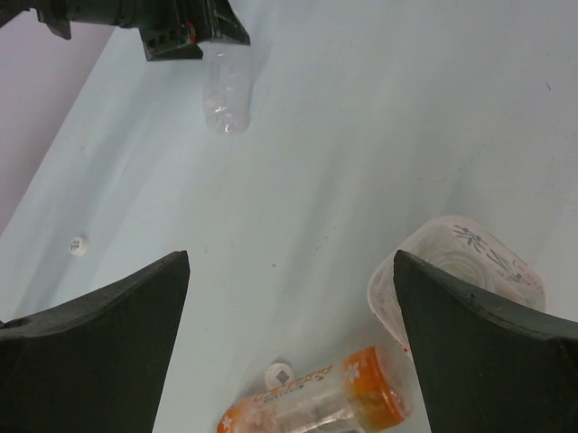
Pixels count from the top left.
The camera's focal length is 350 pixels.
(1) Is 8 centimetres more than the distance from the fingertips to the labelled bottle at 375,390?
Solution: no
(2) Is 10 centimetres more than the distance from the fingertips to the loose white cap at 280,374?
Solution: no
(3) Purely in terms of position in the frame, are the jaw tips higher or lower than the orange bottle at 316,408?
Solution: higher
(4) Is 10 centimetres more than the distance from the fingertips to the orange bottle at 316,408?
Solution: no
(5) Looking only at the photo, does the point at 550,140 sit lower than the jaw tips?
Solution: no
